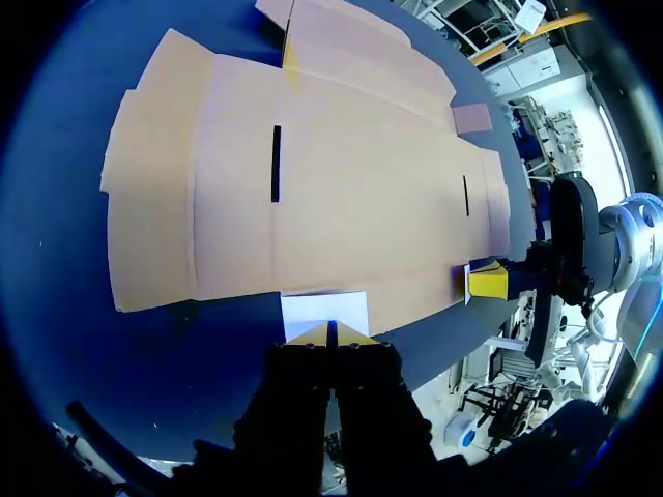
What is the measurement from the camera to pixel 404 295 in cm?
14.6

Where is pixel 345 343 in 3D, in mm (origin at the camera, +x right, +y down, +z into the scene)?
(5, 43, 87)

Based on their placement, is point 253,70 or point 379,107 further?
point 379,107

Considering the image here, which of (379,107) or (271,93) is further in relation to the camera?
(379,107)

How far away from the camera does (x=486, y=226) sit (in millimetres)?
218

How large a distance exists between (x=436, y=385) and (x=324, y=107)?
1823 millimetres

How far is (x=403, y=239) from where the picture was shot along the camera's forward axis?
149 millimetres

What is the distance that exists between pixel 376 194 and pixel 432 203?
61mm

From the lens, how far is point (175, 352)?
0.080 m

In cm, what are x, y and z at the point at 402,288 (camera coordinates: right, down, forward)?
(4.8, 3.2, 14.5)

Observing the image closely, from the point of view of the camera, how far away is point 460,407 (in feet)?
4.771

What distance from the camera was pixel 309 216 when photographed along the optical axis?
119mm

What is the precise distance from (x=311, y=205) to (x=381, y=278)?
0.064 metres

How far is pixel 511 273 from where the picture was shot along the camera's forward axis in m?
0.136

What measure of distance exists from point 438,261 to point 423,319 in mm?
49

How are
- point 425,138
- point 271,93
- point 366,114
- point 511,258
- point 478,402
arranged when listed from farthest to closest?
point 478,402
point 511,258
point 425,138
point 366,114
point 271,93

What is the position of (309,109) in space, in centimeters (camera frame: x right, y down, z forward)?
(-1.6, -8.8, 12.5)

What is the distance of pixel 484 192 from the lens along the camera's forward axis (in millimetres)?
225

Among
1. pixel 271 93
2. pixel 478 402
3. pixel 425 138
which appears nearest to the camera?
pixel 271 93

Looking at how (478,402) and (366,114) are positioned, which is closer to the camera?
(366,114)

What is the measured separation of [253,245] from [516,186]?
500 mm

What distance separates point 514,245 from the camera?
28.1 centimetres

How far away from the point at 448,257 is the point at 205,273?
0.181 metres
